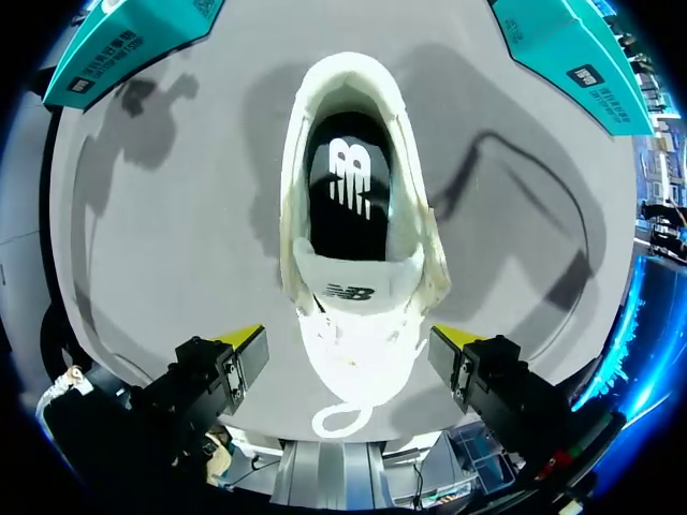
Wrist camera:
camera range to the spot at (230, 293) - 22.2 centimeters.
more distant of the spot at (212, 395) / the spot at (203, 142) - The spot at (203, 142).
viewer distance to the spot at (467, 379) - 6.4 centimeters.
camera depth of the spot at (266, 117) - 18.4 centimeters.
